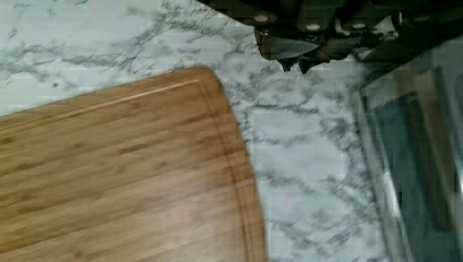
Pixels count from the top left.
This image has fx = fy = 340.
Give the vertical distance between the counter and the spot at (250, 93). 0.000 m
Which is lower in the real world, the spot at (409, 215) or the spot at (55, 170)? the spot at (55, 170)
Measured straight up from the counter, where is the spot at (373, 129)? 0.056 m
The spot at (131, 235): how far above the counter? 0.017 m
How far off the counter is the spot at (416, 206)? 0.058 m
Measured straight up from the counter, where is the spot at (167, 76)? 0.018 m
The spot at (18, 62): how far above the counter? 0.000 m
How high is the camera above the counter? 0.443 m
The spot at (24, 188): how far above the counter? 0.016 m
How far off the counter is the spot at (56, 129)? 0.017 m
